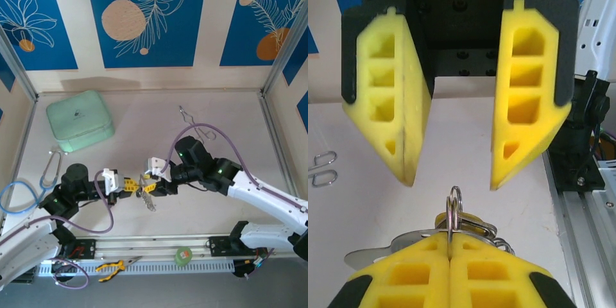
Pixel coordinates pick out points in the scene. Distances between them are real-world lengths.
So how far is the spot at pixel column 508, row 185 from the spot at pixel column 611, row 249?
Somewhere around 159 mm.
So how far is the spot at pixel column 352, row 53 from the spot at pixel column 504, row 60?
Somewhere around 56 mm.
So how far is the spot at pixel column 338, row 183 from the spot at pixel column 594, row 88?
Somewhere around 444 mm.
depth of the spot at pixel column 338, row 183
448 mm, roughly.
Which of these two is further from the camera: the spot at pixel column 611, row 249, the spot at pixel column 508, row 185?
It's the spot at pixel column 508, row 185.
